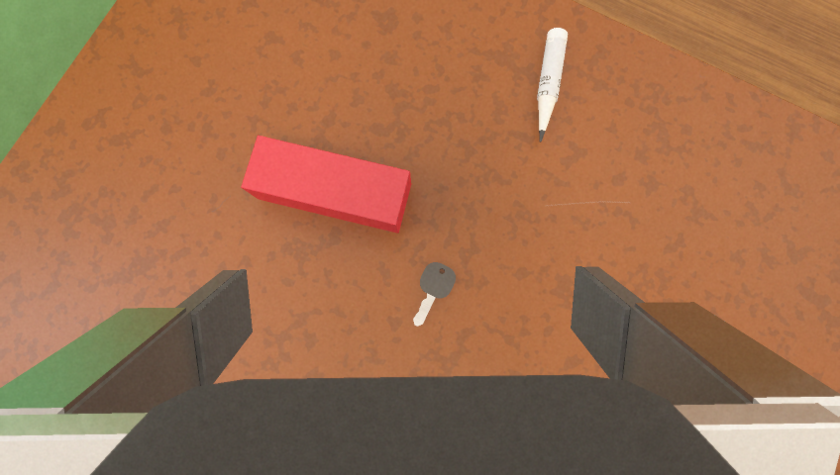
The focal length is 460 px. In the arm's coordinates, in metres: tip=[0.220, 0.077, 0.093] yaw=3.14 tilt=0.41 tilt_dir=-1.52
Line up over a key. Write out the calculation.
Key: pixel (434, 287)
Going straight down, the gripper lands at: (418, 305)
Error right in the picture ≈ 0.012 m
Error up in the picture ≈ 0.012 m
Picture right, in the arm's axes = (cos(yaw), sin(yaw)) = (cos(3.14), sin(3.14)) = (-1.000, 0.002)
Picture up, in the arm's axes = (-sin(yaw), cos(yaw)) = (-0.002, -1.000)
Move = error right × picture right + error up × picture up = 0.012 × (-1.000, 0.002) + 0.012 × (-0.002, -1.000) = (-0.012, -0.012) m
Goal = tip + move = (0.220, 0.077) + (-0.012, -0.012) = (0.208, 0.065) m
Distance to move = √((-0.012)² + (-0.012)²) = 0.017 m
Already lined up (within 0.02 m)? 0.017 < 0.02, so yes
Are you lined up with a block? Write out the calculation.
Block: pixel (328, 183)
Going straight down, the gripper lands at: (418, 305)
Error right in the picture ≈ -0.058 m
Error up in the picture ≈ 0.080 m
Picture right, in the arm's axes = (cos(yaw), sin(yaw)) = (cos(3.14), sin(3.14)) = (-1.000, 0.002)
Picture up, in the arm's axes = (-sin(yaw), cos(yaw)) = (-0.002, -1.000)
Move = error right × picture right + error up × picture up = -0.058 × (-1.000, 0.002) + 0.080 × (-0.002, -1.000) = (0.058, -0.080) m
Goal = tip + move = (0.220, 0.077) + (0.058, -0.080) = (0.278, -0.003) m
Distance to move = √(0.058² + (-0.080)²) = 0.099 m
Lined up (within 0.02 m)? 0.099 ≥ 0.02, so no
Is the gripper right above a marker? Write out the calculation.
Marker: pixel (551, 75)
Going straight down, the gripper lands at: (418, 305)
Error right in the picture ≈ 0.099 m
Error up in the picture ≈ 0.164 m
Picture right, in the arm's axes = (cos(yaw), sin(yaw)) = (cos(3.14), sin(3.14)) = (-1.000, 0.002)
Picture up, in the arm's axes = (-sin(yaw), cos(yaw)) = (-0.002, -1.000)
Move = error right × picture right + error up × picture up = 0.099 × (-1.000, 0.002) + 0.164 × (-0.002, -1.000) = (-0.099, -0.164) m
Goal = tip + move = (0.220, 0.077) + (-0.099, -0.164) = (0.121, -0.087) m
Distance to move = √((-0.099)² + (-0.164)²) = 0.192 m
Lined up (within 0.02 m)? 0.192 ≥ 0.02, so no
